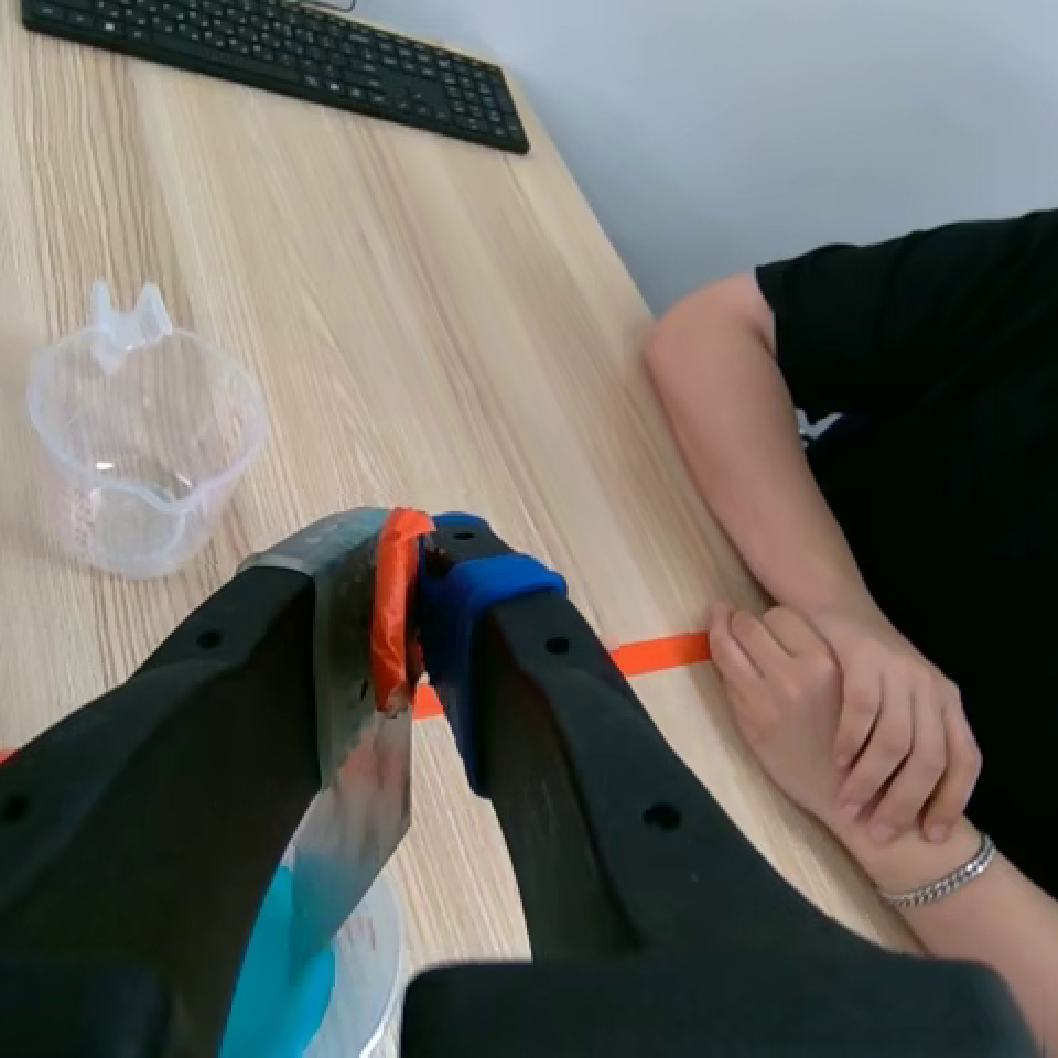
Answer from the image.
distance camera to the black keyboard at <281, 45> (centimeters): 69
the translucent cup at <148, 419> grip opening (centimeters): 9
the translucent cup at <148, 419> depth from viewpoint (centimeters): 43
